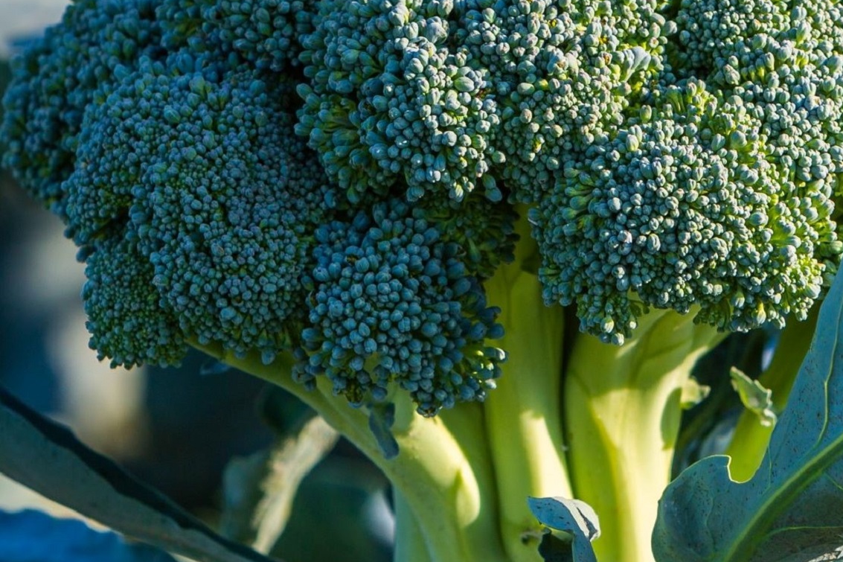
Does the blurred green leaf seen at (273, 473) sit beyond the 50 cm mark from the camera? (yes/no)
No.

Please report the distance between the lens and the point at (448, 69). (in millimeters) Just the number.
264

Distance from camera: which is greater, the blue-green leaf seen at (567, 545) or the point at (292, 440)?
point at (292, 440)

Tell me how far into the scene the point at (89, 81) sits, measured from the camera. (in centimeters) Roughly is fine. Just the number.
29

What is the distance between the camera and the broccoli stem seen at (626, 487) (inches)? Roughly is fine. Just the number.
11

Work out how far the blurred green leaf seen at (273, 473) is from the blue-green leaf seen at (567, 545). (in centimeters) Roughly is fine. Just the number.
9

